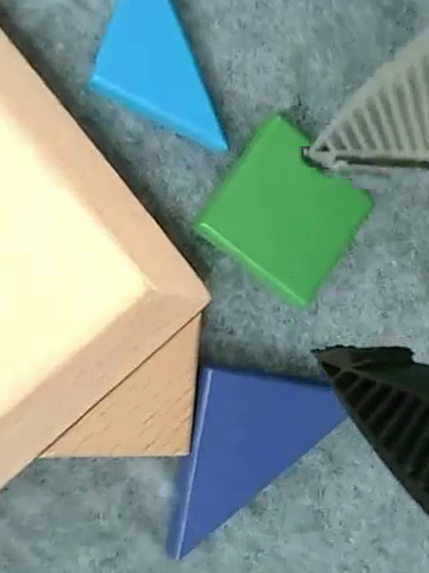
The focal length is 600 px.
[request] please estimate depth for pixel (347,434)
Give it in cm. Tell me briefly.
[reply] 16.4 centimeters.
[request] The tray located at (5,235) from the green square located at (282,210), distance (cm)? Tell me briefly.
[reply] 6.3 centimeters or so.
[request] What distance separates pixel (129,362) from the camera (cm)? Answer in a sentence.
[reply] It's 13.6 centimeters away.
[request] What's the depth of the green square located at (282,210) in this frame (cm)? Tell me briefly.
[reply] Close to 14.3 centimeters.
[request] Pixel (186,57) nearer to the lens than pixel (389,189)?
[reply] yes
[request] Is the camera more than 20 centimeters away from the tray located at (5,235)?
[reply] no
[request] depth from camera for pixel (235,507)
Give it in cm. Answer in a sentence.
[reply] It's about 14.5 centimeters away.
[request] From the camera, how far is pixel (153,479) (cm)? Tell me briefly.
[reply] Around 14.8 centimeters.
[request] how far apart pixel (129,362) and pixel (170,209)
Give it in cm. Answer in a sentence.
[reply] It's about 3.9 centimeters.
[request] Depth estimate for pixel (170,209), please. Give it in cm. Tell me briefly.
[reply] Maybe 14.8 centimeters.
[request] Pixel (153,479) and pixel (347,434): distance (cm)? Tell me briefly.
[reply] About 5.5 centimeters, straight-line.
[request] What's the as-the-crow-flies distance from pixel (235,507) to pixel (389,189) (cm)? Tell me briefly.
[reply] 9.5 centimeters
